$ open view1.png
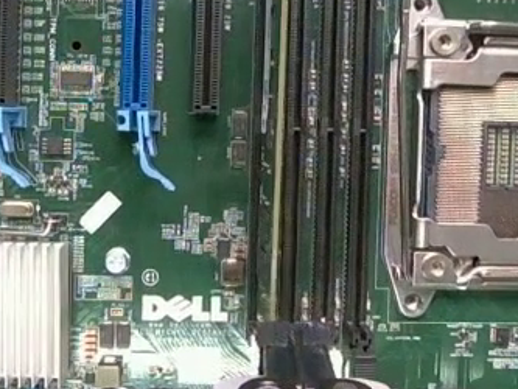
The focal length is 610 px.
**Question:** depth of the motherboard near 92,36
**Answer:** Approx. 183 mm.

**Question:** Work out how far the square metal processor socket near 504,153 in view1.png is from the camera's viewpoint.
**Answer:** Approx. 194 mm.

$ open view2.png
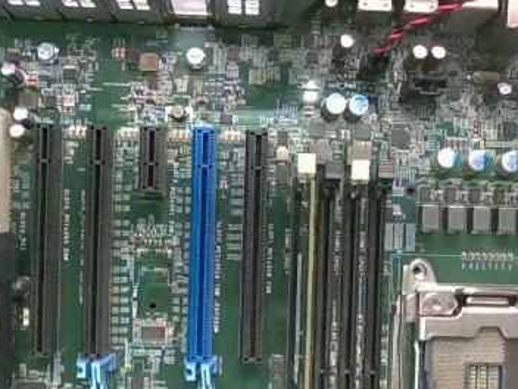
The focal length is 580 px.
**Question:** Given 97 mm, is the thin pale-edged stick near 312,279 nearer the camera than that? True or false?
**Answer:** False.

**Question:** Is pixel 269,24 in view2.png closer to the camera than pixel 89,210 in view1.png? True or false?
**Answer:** False.

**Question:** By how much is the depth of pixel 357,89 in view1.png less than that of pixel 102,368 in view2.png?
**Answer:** 29 mm.

